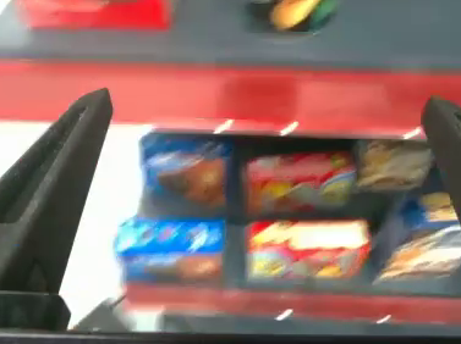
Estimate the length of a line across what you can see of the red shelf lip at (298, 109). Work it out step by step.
Physical size ≈ 4.2 cm
Edges: (298, 134), (300, 68)
Apparent size = √((300 − 298)² + (134 − 68)²) = 66 px
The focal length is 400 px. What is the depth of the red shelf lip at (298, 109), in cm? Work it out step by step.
Depth = focal length × physical size / apparent size = 400 × 4.2 / 66 = 25.5 cm
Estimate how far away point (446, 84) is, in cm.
23.7
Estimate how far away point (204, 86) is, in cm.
24.7
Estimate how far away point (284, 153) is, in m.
0.621
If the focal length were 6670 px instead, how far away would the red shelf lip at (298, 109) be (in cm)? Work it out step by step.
Depth = focal length × physical size / apparent size = 6670 × 4.2 / 66 = 424.5 cm
